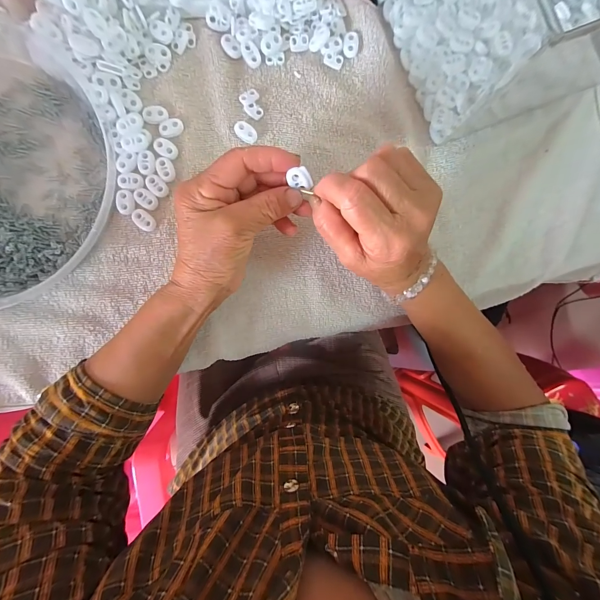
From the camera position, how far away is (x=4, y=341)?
0.894 ft

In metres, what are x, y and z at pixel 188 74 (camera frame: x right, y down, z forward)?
(-0.105, -0.213, 0.292)

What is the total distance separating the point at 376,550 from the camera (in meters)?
0.167

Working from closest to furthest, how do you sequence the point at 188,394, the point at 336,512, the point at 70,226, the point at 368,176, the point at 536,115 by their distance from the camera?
the point at 368,176, the point at 336,512, the point at 70,226, the point at 536,115, the point at 188,394

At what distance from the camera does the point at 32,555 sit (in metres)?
0.183

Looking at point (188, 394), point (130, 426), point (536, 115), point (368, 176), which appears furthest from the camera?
point (188, 394)

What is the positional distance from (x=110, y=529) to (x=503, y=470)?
31.4cm

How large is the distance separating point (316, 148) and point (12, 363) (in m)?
0.342

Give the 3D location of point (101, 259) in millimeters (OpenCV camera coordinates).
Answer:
(-183, -37, 280)

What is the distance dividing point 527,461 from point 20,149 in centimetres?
50.7

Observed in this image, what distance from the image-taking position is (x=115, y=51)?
0.274m

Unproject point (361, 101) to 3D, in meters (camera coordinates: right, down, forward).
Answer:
(0.061, -0.195, 0.301)

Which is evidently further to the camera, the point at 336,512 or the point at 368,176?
the point at 336,512

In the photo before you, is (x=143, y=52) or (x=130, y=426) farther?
(x=143, y=52)

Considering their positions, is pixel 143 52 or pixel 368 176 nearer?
pixel 368 176

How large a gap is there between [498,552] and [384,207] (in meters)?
0.200

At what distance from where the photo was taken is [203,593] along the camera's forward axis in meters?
0.166

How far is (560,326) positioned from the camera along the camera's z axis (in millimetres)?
1229

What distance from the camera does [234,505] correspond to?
21.5 centimetres

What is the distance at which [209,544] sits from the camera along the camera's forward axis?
0.611ft

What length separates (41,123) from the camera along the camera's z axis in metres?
0.278

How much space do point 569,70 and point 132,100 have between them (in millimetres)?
421

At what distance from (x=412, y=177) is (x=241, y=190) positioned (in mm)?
124
